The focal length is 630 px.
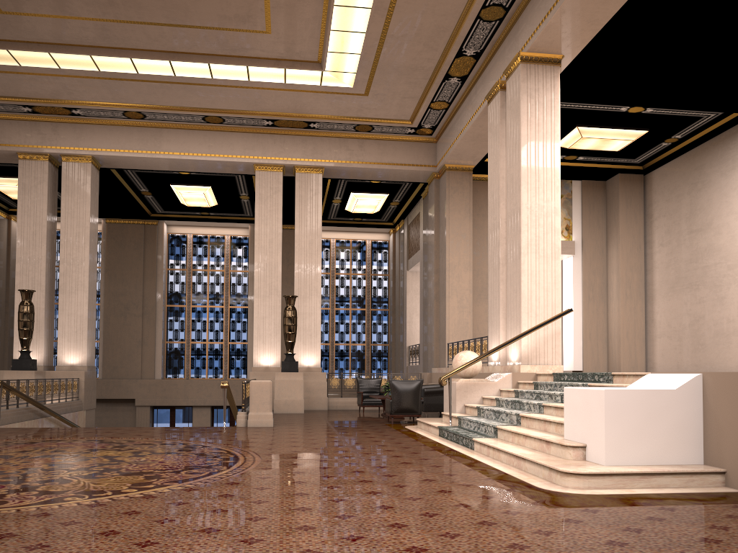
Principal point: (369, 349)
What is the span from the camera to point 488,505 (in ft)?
14.8

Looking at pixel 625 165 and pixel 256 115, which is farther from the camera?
pixel 625 165

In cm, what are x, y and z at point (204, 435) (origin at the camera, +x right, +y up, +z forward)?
(-246, -129, 950)

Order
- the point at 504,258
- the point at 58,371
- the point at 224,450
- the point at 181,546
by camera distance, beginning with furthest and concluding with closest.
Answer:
the point at 58,371, the point at 504,258, the point at 224,450, the point at 181,546

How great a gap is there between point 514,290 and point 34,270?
38.7 feet

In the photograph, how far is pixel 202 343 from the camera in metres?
23.3

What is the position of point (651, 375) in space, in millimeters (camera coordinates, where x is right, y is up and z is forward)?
(2821, -262, 6349)

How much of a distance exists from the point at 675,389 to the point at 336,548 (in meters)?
3.71

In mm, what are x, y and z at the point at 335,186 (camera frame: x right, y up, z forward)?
(-996, 4856, 18876)

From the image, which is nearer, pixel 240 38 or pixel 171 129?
pixel 240 38

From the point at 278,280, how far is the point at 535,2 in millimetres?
8848

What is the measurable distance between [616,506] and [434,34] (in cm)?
1023

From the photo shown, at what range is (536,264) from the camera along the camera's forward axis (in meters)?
10.6

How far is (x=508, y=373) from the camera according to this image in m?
10.5

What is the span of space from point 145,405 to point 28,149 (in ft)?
31.1

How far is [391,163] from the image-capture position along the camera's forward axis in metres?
16.8

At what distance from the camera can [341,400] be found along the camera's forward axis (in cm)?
1641

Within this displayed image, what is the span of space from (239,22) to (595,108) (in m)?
7.36

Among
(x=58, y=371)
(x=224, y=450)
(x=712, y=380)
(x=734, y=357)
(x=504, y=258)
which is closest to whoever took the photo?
(x=712, y=380)

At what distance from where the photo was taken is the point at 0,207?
21.2 meters

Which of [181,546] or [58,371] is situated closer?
[181,546]

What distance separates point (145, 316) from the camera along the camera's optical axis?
22.5m

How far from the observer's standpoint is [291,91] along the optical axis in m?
14.3
